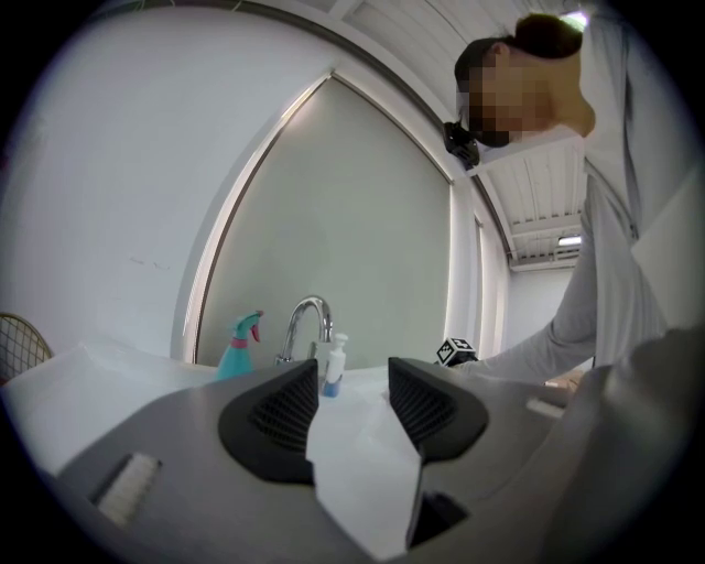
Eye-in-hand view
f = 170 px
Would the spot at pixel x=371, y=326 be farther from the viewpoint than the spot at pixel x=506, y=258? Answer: no
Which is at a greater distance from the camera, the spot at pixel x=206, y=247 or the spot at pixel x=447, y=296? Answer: spot at pixel x=447, y=296
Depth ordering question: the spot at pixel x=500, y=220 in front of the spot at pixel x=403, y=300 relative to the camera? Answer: no
